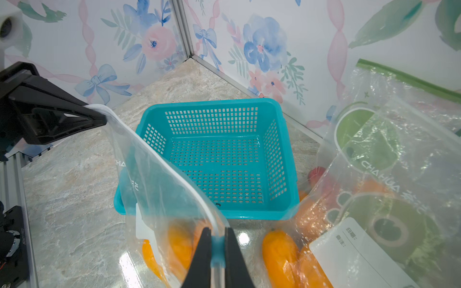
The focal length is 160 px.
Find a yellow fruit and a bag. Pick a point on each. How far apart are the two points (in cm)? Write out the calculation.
Yellow fruit: at (279, 245), depth ~ 27.7 cm
Bag: at (372, 231), depth ~ 20.2 cm
Gap in the image plane ~ 10.8 cm
Depth gap = 27.7 - 20.2 = 7.5 cm
Straight-line distance = sqrt(gap in the image plane**2 + depth gap**2) = sqrt(10.8**2 + 7.5**2) = 13.1 cm
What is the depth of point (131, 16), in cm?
55.4
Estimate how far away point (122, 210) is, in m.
0.306
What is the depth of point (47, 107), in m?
0.179
